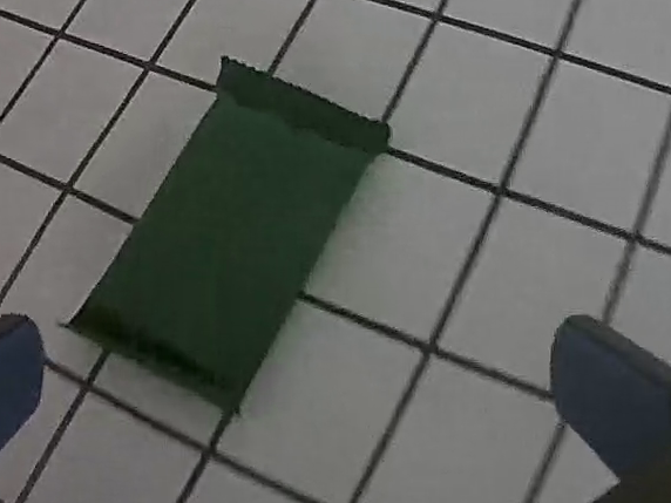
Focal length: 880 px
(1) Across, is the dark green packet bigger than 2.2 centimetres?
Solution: yes
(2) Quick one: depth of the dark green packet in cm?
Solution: 22.0
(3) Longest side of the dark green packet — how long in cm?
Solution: 8.5
